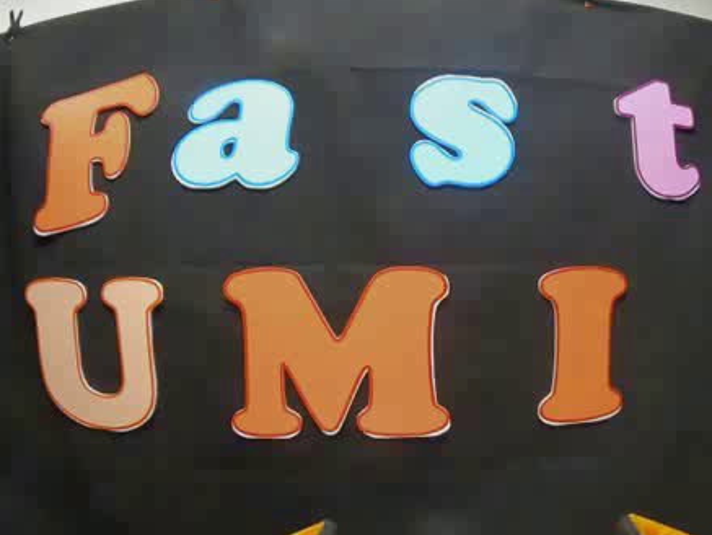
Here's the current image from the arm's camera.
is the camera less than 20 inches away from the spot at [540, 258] Nope.
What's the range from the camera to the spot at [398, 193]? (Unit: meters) 0.839 meters.
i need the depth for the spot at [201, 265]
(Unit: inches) 32.8 inches.
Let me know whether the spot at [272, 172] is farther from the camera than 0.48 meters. Yep.
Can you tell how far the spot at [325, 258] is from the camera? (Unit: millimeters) 826 millimeters.
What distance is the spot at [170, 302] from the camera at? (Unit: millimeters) 827 millimeters.
